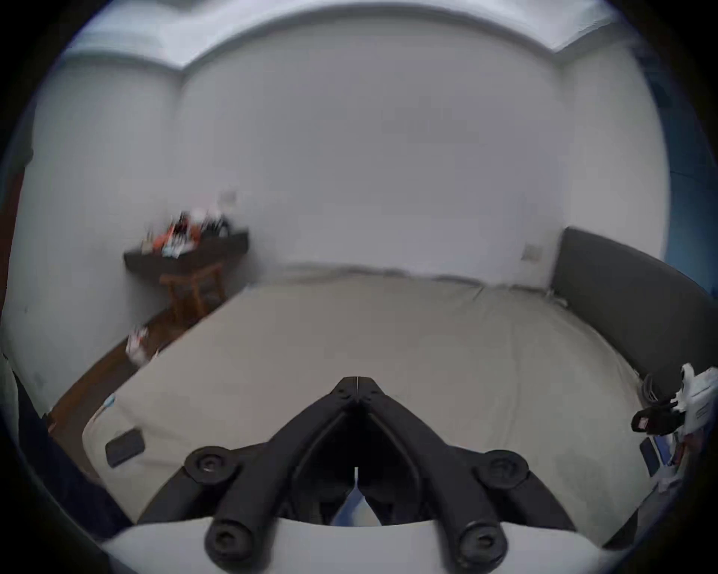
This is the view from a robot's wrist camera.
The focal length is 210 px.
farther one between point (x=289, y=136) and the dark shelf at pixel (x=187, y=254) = point (x=289, y=136)
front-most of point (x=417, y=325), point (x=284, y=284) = point (x=417, y=325)
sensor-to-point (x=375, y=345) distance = 69.9cm
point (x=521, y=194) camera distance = 101.6cm
